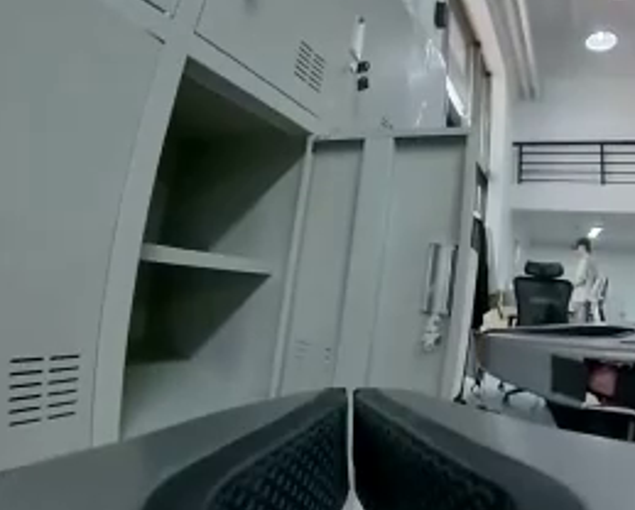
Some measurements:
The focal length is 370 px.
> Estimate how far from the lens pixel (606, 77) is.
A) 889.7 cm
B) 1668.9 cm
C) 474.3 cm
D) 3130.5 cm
C) 474.3 cm
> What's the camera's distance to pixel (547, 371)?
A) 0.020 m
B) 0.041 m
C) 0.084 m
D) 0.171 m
D) 0.171 m
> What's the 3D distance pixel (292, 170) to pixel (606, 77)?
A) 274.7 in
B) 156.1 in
A) 274.7 in
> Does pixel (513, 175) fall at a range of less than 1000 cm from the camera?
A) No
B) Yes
B) Yes
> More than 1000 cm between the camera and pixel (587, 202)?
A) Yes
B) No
B) No
